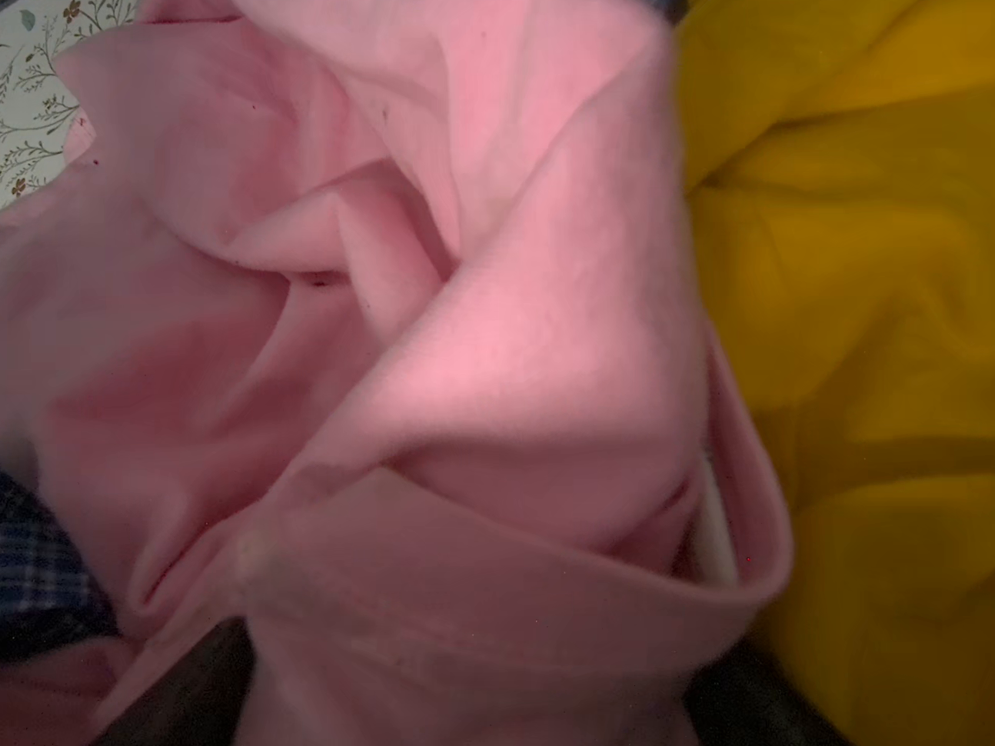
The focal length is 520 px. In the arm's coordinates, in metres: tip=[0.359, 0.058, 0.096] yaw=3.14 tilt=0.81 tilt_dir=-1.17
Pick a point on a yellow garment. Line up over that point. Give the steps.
Yellow garment: pixel (959, 303)
Going straight down, the gripper lands at: (477, 641)
Gap right in the picture ≈ 0.085 m
Gap up in the picture ≈ 0.054 m
Picture right, in the arm's axes = (cos(yaw), sin(yaw)) = (cos(3.14), sin(3.14)) = (-1.000, 0.002)
Picture up, in the arm's axes = (-sin(yaw), cos(yaw)) = (-0.002, -1.000)
Move = gap right × picture right + gap up × picture up = 0.085 × (-1.000, 0.002) + 0.054 × (-0.002, -1.000) = (-0.085, -0.054) m
Target = tip + move = (0.359, 0.058) + (-0.085, -0.054) = (0.274, 0.004) m
Length of the move = √((-0.085)² + (-0.054)²) = 0.101 m
Lined up before moving (within 0.02 m)? 0.101 ≥ 0.02, so no
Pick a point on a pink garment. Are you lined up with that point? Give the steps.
Pink garment: pixel (400, 262)
Going straight down, the gripper lands at: (477, 641)
Gap right in the picture ≈ -0.017 m
Gap up in the picture ≈ 0.074 m
Picture right, in the arm's axes = (cos(yaw), sin(yaw)) = (cos(3.14), sin(3.14)) = (-1.000, 0.002)
Picture up, in the arm's axes = (-sin(yaw), cos(yaw)) = (-0.002, -1.000)
Move = gap right × picture right + gap up × picture up = -0.017 × (-1.000, 0.002) + 0.074 × (-0.002, -1.000) = (0.017, -0.074) m
Target = tip + move = (0.359, 0.058) + (0.017, -0.074) = (0.376, -0.016) m
Length of the move = √(0.017² + (-0.074)²) = 0.076 m
Lined up (within 0.02 m)? 0.076 ≥ 0.02, so no
